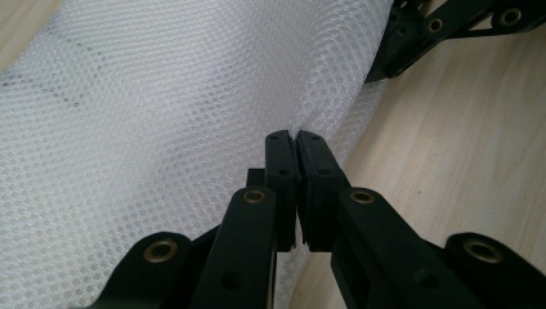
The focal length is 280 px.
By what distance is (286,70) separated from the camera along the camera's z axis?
0.440ft

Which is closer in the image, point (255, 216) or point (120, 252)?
point (255, 216)

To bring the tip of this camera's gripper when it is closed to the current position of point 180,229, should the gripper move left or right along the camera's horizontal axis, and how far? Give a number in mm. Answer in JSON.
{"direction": "left", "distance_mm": 50}

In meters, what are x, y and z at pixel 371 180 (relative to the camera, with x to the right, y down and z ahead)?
(0.049, 0.013, 0.137)

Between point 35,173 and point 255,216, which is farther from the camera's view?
point 35,173

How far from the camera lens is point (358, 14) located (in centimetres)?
9.7

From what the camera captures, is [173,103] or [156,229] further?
[173,103]

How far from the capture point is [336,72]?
0.103 m

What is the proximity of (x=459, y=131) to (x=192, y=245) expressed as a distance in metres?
0.142

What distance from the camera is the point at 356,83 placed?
0.104m

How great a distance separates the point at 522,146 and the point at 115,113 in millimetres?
212

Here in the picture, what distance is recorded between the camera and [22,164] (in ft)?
0.463

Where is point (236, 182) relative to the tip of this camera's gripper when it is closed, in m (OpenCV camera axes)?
(-0.027, 0.006, 0.016)

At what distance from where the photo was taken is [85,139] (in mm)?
148

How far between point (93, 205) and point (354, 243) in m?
0.123

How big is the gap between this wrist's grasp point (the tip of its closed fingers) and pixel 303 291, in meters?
0.056

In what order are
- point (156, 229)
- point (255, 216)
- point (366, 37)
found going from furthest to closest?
point (156, 229)
point (366, 37)
point (255, 216)

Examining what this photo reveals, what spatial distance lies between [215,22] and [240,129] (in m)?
0.079

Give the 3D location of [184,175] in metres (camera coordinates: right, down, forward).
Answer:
(-0.041, 0.010, 0.132)

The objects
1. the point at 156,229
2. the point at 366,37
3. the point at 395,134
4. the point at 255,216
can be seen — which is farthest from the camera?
the point at 395,134

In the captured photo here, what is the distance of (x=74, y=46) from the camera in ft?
0.548

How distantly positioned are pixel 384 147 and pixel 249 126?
0.069 m

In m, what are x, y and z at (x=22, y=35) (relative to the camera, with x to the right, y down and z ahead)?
(-0.159, -0.076, 0.176)

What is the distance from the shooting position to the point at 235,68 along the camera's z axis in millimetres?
160

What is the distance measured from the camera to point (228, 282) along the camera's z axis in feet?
0.171

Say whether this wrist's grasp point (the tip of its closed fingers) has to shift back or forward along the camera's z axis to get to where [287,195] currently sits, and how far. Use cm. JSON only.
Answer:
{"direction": "back", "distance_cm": 3.2}

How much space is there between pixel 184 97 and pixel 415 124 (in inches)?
4.86
